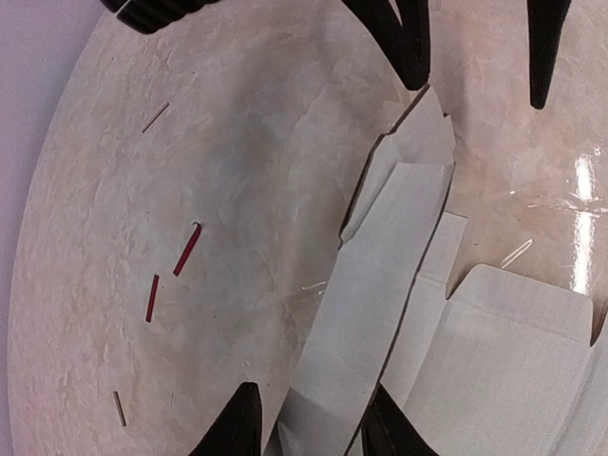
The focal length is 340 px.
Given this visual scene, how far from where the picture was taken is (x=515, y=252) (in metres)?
0.14

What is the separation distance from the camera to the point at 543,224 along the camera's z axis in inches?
5.33

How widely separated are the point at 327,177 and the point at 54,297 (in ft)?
1.03

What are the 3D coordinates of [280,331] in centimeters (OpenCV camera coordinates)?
(-1.3, 5.6, 17.9)

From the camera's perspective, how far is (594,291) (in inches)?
4.65

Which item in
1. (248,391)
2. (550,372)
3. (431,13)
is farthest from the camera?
(431,13)

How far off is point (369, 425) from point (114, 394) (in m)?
0.24

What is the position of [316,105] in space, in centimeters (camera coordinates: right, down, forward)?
(0.7, -7.6, 19.8)

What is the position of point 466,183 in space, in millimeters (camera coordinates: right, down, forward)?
(82, -23, 155)

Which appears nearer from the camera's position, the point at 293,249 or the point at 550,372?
the point at 550,372

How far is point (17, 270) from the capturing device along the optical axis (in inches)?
13.61

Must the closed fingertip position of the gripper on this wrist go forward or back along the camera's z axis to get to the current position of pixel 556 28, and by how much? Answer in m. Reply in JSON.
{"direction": "back", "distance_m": 0.023}

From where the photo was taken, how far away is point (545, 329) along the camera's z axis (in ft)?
0.41

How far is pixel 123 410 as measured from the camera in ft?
0.71

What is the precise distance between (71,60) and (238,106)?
0.41 metres

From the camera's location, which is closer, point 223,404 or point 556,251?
point 556,251

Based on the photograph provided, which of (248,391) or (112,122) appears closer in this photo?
(248,391)

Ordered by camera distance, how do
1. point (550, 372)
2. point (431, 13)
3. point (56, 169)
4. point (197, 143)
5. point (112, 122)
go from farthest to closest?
1. point (56, 169)
2. point (112, 122)
3. point (197, 143)
4. point (431, 13)
5. point (550, 372)

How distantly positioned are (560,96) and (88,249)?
0.38m

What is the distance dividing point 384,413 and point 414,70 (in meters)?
0.12

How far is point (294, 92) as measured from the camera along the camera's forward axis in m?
0.21

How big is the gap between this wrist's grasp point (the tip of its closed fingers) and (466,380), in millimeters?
90

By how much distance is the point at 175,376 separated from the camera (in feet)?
0.66

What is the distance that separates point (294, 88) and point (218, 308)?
5.83 inches

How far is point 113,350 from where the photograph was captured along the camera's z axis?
23.1 centimetres

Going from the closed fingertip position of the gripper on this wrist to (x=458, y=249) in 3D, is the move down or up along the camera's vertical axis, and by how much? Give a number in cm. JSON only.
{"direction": "up", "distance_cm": 4.1}

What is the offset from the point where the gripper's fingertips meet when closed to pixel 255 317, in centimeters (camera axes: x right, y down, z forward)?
(-3.0, 0.0, 9.2)
